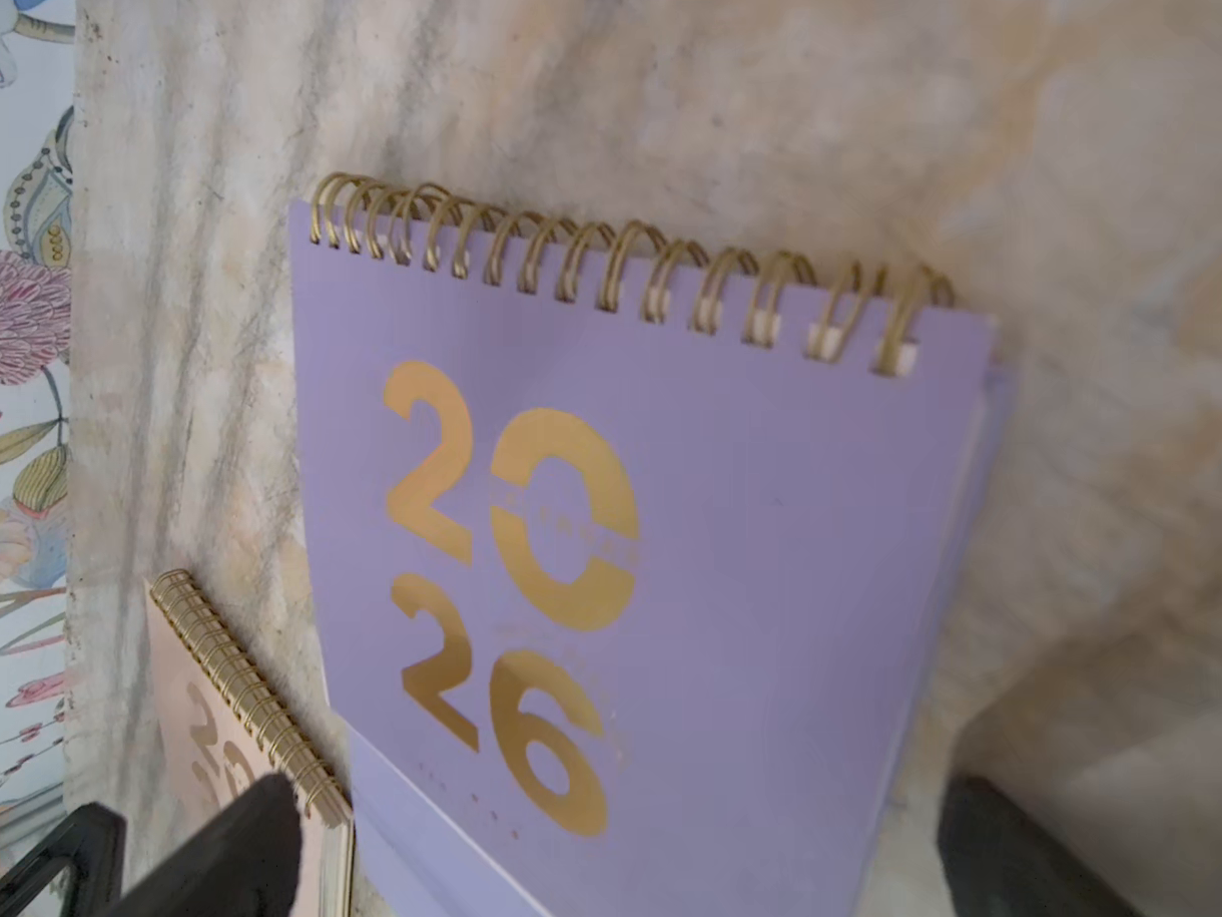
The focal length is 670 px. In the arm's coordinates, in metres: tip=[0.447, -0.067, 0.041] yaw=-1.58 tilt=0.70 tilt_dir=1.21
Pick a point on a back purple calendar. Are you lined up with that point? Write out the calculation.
Back purple calendar: at (640, 526)
Spot straight below the gripper: (698, 758)
Gap right in the picture ≈ -0.011 m
Gap up in the picture ≈ 0.034 m
Picture right, in the arm's axes = (cos(yaw), sin(yaw)) = (cos(-1.58), sin(-1.58)) = (-0.009, -1.000)
Picture up, in the arm's axes = (-sin(yaw), cos(yaw)) = (1.000, -0.009)
Move = gap right · picture right + gap up · picture up = -0.011 · (-0.009, -1.000) + 0.034 · (1.000, -0.009) = (0.034, 0.011) m
Target = tip + move = (0.447, -0.067) + (0.034, 0.011) = (0.481, -0.056) m
Distance to move = √(0.034² + 0.011²) = 0.036 m
Lined up (within 0.02 m)? 0.036 ≥ 0.02, so no
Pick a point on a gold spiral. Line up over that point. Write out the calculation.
Gold spiral: at (373, 238)
Spot straight below the gripper: (698, 758)
Gap right in the picture ≈ -0.078 m
Gap up in the picture ≈ 0.076 m
Picture right, in the arm's axes = (cos(yaw), sin(yaw)) = (cos(-1.58), sin(-1.58)) = (-0.009, -1.000)
Picture up, in the arm's axes = (-sin(yaw), cos(yaw)) = (1.000, -0.009)
Move = gap right · picture right + gap up · picture up = -0.078 · (-0.009, -1.000) + 0.076 · (1.000, -0.009) = (0.077, 0.077) m
Target = tip + move = (0.447, -0.067) + (0.077, 0.077) = (0.524, 0.010) m
Distance to move = √(0.077² + 0.077²) = 0.109 m
Lined up already (within 0.02 m)? 0.109 ≥ 0.02, so no
